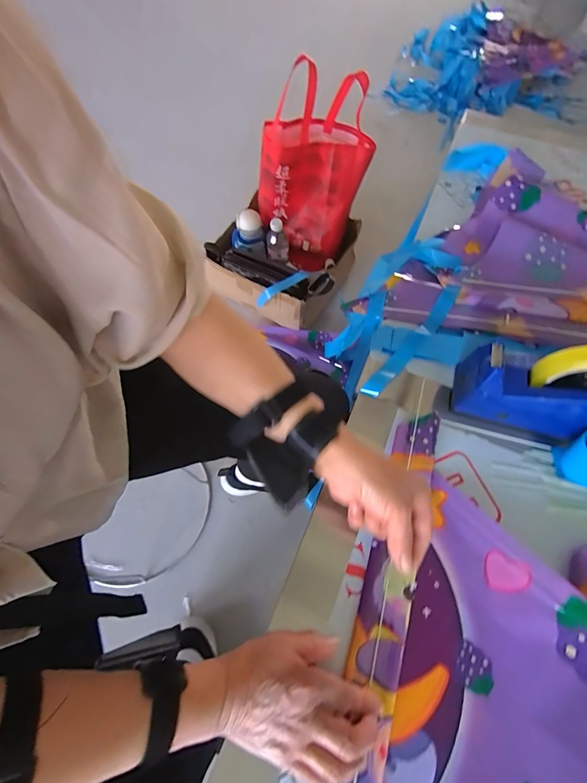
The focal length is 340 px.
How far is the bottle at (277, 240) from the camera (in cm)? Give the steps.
Edges: (277, 217), (277, 261)
Real span ≈ 12.6 cm
Span in the image = 261 - 217 = 44 px
Distance from the camera = focal length · real span / span in the image = 340 · 12.6 / 44 = 97.4 cm
